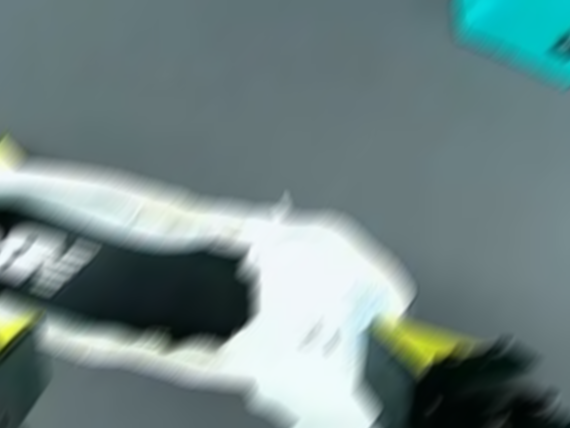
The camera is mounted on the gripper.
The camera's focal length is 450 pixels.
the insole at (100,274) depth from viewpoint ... 239 millimeters.
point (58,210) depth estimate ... 232 millimeters.
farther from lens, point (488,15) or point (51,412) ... Point (488,15).
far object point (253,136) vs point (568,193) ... Point (568,193).
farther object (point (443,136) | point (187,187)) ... Point (443,136).
